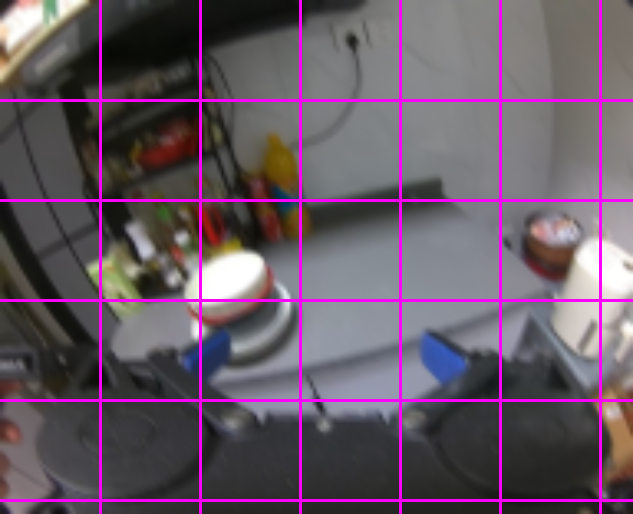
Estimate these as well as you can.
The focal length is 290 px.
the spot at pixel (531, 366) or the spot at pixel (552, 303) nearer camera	the spot at pixel (531, 366)
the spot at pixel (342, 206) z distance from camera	33 in
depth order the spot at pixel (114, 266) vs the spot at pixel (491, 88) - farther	the spot at pixel (491, 88)
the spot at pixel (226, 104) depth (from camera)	25 in
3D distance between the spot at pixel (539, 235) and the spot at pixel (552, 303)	9 in
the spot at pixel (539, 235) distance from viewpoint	31 in
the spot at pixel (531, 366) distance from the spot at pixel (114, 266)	30 in
